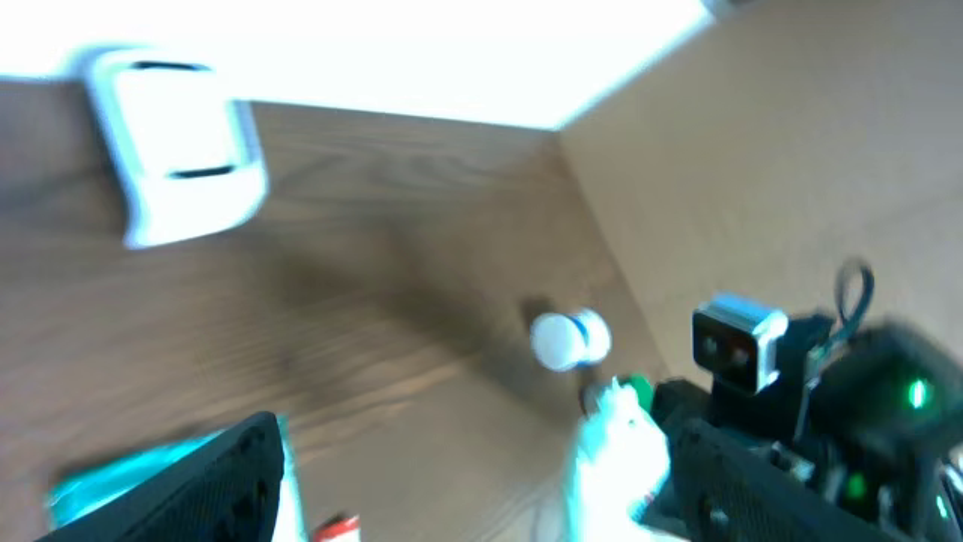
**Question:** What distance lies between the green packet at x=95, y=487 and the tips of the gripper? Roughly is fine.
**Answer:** 32 centimeters

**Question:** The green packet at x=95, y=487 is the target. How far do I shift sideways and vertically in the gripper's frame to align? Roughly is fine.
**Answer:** left: 23 centimeters, down: 17 centimeters

